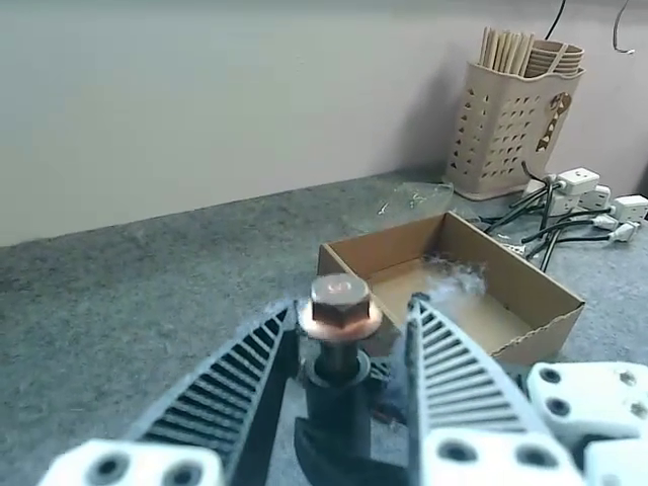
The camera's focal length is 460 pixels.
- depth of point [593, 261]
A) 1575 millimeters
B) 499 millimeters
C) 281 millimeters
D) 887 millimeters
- B)
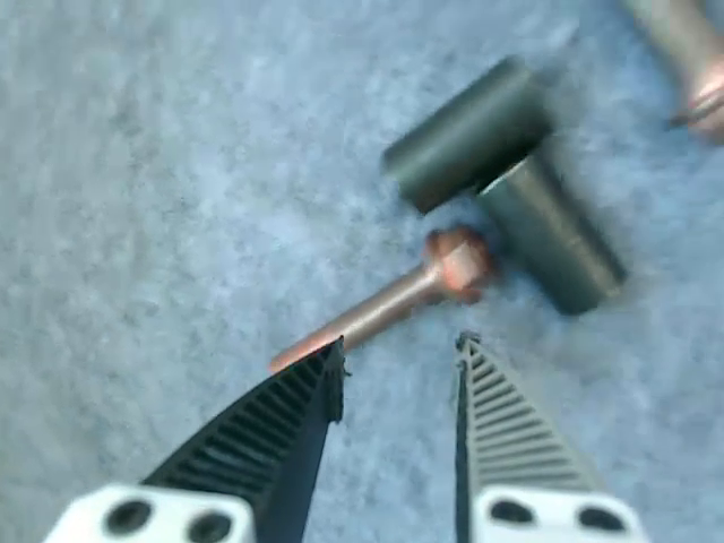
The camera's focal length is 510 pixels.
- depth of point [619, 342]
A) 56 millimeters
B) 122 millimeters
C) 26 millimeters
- B)
